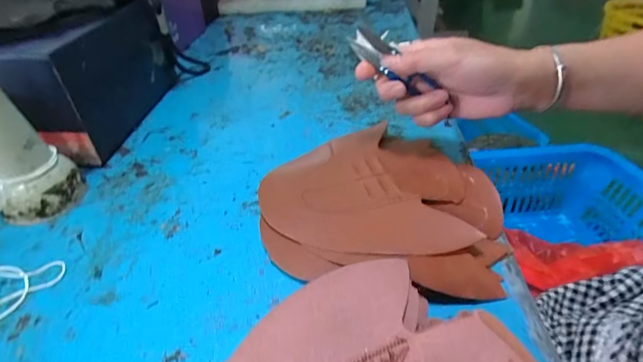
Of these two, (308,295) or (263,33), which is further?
(263,33)

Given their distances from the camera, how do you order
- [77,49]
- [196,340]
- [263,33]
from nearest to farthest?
1. [196,340]
2. [77,49]
3. [263,33]

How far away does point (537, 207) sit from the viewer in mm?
866

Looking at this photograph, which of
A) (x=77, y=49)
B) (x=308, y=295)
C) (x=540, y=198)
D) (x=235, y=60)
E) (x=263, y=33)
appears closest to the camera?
(x=308, y=295)

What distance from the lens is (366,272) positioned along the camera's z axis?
221 mm

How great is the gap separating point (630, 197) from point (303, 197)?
0.748m

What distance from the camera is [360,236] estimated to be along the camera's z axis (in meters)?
0.280

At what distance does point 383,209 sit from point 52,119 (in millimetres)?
315

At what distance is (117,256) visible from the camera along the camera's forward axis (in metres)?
0.291

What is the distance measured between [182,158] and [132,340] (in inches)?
7.73

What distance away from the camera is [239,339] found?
0.776ft

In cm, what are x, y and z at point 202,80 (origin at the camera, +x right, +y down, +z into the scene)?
(-17.4, -14.7, 54.3)

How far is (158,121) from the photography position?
0.443m

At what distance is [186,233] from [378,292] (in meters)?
0.173

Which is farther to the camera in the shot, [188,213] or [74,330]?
[188,213]

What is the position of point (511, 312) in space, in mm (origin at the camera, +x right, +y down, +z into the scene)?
(126, 87, 247)

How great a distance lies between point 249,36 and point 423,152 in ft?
1.403

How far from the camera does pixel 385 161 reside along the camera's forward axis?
349mm

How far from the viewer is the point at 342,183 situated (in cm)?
32.7

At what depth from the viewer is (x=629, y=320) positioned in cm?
30.1

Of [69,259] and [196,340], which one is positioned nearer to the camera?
[196,340]

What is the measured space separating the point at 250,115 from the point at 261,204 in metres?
0.167

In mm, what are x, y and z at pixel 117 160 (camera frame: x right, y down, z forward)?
(-212, -22, 390)
